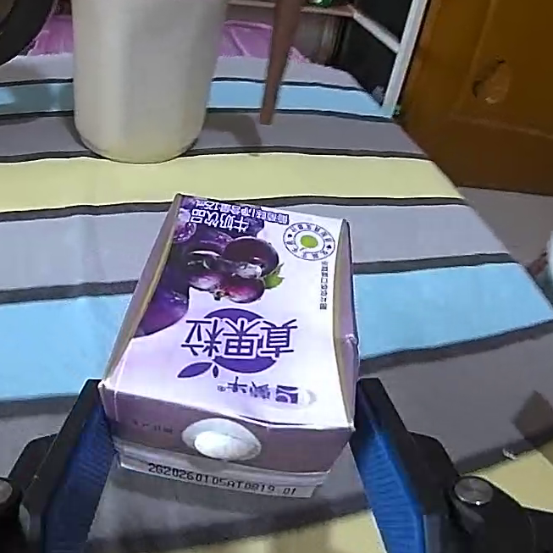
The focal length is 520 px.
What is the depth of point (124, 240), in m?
0.227
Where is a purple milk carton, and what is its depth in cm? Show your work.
Location: (241, 331)
Edge pixels: (120, 329), (358, 365)
Span in pixels = sqrt((358 - 120)^2 + (365 - 329)^2) = 241 px
Actual span ≈ 5.2 cm
Distance from the camera = focal length * actual span / span in pixels = 520 * 5.2 / 241 = 11.2 cm
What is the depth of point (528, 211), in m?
1.362
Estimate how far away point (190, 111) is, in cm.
27.2
